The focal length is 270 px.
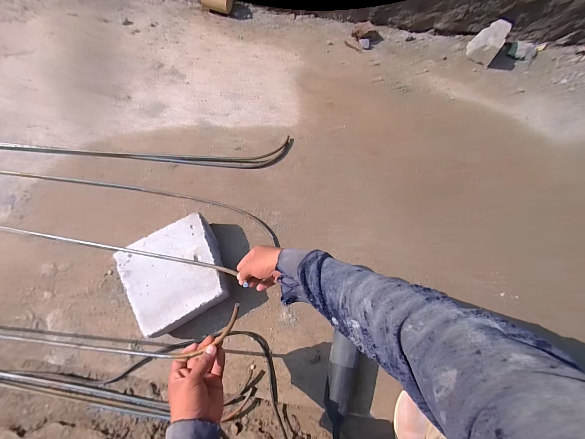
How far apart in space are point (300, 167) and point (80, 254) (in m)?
0.58

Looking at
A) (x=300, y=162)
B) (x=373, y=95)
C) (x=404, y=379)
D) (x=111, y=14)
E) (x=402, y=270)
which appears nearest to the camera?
(x=404, y=379)

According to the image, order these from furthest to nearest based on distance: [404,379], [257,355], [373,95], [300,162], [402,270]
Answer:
[373,95] → [300,162] → [402,270] → [257,355] → [404,379]

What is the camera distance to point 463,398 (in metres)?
0.18

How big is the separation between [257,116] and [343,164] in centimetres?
28.9

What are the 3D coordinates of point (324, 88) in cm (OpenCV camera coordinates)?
(9.6, -39.7, 81.8)

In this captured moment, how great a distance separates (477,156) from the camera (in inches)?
29.00

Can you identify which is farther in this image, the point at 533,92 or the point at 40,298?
the point at 533,92

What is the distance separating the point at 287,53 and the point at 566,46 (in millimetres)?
888

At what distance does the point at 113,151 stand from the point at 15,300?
411mm

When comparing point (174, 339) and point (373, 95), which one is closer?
point (174, 339)

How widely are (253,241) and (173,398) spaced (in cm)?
35.5

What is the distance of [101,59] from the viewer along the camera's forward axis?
0.84 m

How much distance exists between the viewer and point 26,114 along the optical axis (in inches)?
30.56

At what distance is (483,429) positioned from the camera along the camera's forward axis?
17.1 centimetres

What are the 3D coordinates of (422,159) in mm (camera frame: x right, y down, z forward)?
(364, -169, 758)

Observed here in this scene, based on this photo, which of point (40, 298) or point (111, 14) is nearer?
point (40, 298)

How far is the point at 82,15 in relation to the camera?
914 mm

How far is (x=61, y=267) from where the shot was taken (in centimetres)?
63.4

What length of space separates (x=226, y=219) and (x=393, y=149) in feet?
1.65

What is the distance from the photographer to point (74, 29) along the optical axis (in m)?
0.89

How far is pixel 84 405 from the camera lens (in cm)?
54.3

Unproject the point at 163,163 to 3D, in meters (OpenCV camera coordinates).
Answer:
(-0.345, -0.149, 0.723)
